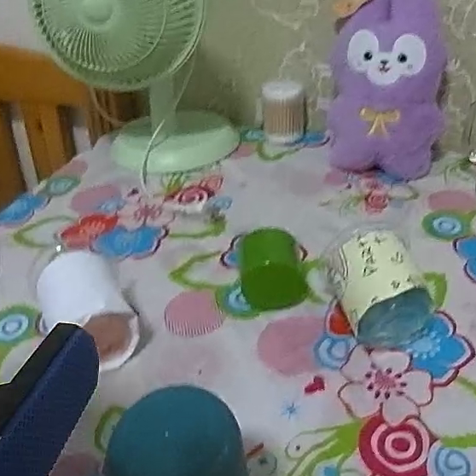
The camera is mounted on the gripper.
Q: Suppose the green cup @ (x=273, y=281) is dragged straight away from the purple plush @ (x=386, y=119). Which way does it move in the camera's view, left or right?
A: Left
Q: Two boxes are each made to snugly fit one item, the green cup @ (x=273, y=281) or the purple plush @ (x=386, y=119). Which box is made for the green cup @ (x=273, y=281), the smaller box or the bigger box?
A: The smaller box
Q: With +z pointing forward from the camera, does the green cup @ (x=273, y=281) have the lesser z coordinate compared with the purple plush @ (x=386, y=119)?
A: Yes
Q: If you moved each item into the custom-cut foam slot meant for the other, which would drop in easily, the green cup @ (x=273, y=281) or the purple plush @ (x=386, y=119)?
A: The green cup
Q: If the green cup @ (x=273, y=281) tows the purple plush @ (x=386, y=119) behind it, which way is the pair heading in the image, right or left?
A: Left
